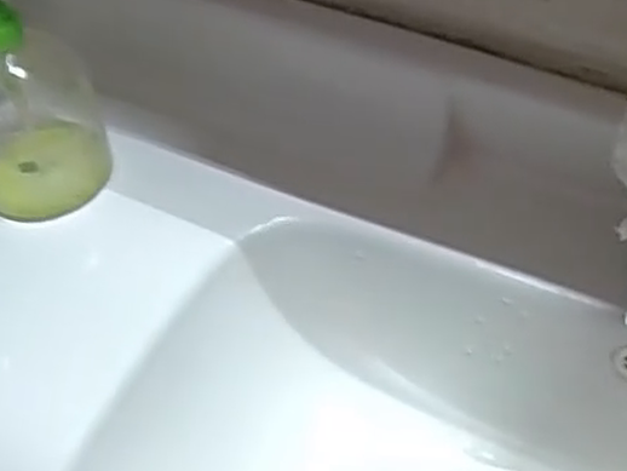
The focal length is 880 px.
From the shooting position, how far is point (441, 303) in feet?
1.85

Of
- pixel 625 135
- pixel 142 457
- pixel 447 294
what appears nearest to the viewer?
pixel 625 135

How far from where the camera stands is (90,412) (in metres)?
0.51

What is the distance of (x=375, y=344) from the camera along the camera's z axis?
1.923 ft

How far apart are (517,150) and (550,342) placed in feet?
0.41

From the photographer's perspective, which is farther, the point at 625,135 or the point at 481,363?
the point at 481,363

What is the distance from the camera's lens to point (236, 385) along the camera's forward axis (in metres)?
0.54

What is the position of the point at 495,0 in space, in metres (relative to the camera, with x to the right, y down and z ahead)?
(0.114, -0.147, 0.540)

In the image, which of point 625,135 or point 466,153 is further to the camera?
point 466,153

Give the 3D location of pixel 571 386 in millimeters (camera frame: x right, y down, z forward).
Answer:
(166, 97, 553)

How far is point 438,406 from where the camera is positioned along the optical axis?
23.35 inches

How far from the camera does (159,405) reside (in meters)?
0.52

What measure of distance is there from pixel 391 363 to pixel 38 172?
10.19 inches

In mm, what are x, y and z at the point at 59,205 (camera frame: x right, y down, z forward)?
(-161, -20, 575)

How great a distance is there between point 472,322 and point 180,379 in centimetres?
18.7

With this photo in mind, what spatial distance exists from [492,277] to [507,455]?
127mm

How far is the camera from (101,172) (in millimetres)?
585

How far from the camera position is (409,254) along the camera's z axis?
21.88 inches

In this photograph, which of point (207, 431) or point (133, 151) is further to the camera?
point (133, 151)

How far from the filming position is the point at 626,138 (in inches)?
16.81

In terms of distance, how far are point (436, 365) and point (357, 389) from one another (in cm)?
5.5

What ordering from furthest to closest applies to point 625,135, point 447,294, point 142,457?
point 447,294 → point 142,457 → point 625,135

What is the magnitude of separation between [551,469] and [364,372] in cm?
13.9
